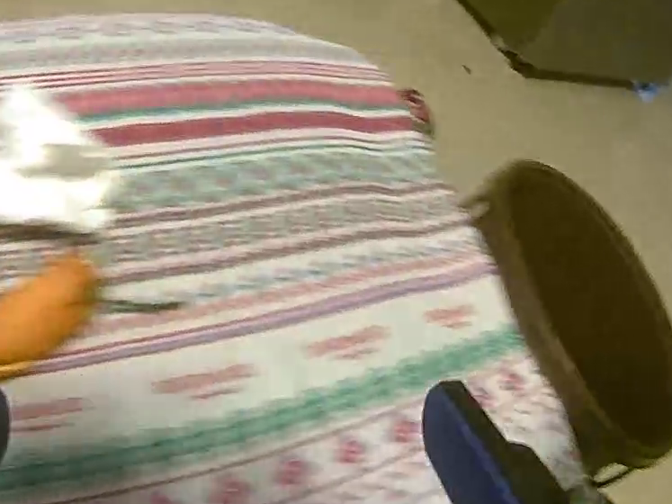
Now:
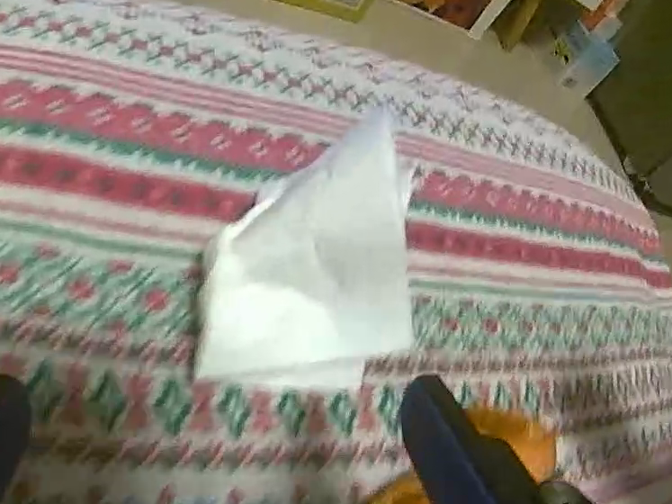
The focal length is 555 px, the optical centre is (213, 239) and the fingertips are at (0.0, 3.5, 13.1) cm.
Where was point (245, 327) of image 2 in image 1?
out of view
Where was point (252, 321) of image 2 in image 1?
out of view
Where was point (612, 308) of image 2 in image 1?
[275, 158]
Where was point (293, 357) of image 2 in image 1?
out of view
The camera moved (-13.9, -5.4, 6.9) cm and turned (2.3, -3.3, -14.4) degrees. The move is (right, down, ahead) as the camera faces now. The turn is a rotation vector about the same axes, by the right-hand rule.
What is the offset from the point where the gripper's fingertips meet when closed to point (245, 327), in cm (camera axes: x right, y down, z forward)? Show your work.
In image 1: out of view, so can't triangulate
Depth by eye ≈ 14.2 cm
Right of the camera = (x - centre x) · depth / focal length = (245 - 213) · 14.2 / 555 = 0.8 cm
Down from the camera = (y - centre y) · depth / focal length = (327 - 239) · 14.2 / 555 = 2.3 cm
Offset = (right, down, depth) - fingertips = (0.8, 2.3, 14.2) - (0.0, 3.5, 13.1) = (0.8, -1.2, 1.1) cm
Would the fingertips close on that exact spot? maybe
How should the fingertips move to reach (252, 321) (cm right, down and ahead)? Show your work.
In image 1: out of view, so can't triangulate
Depth by eye ≈ 14.2 cm
Right of the camera = (x - centre x) · depth / focal length = (252 - 213) · 14.2 / 555 = 1.0 cm
Down from the camera = (y - centre y) · depth / focal length = (321 - 239) · 14.2 / 555 = 2.1 cm
Offset = (right, down, depth) - fingertips = (1.0, 2.1, 14.2) - (0.0, 3.5, 13.1) = (1.0, -1.4, 1.1) cm
Would the fingertips close on that exact spot? maybe
